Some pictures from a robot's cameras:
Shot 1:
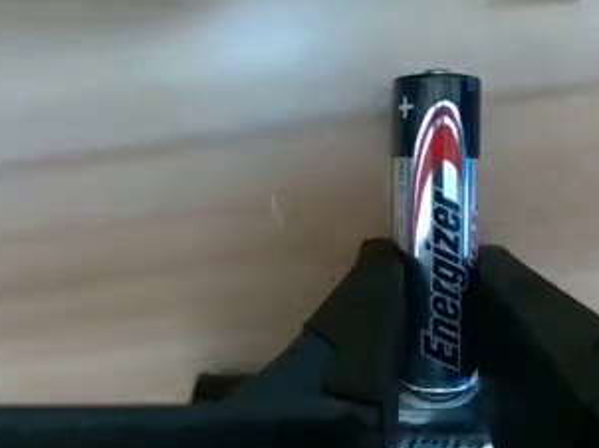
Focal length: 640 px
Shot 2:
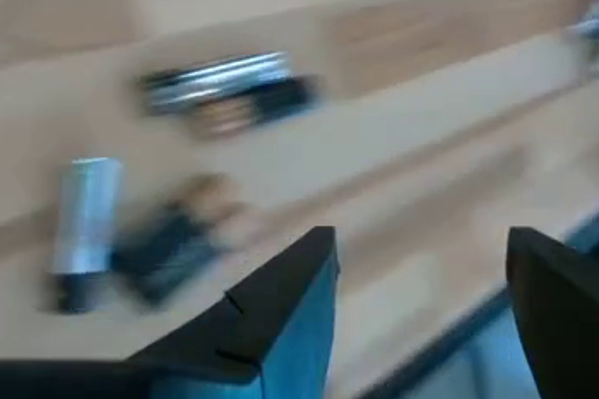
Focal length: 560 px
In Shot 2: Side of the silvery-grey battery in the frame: left.
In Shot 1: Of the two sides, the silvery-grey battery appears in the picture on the right.
